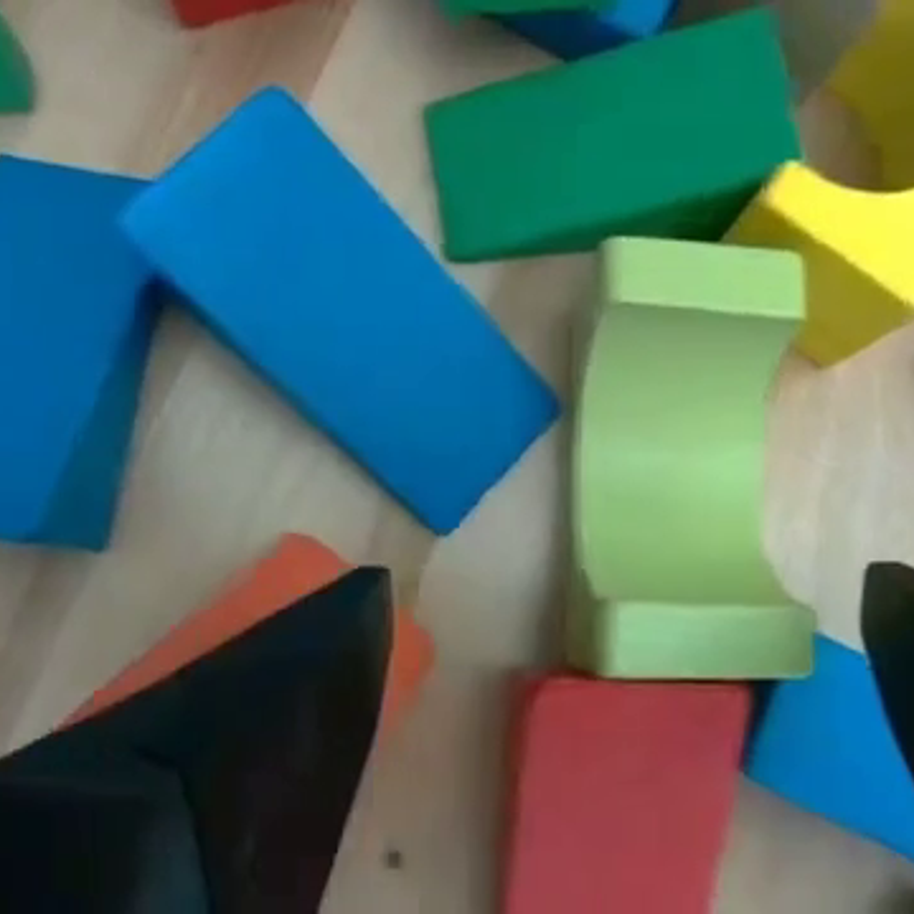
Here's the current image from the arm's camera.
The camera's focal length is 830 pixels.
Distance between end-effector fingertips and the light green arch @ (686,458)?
~1.1 inches
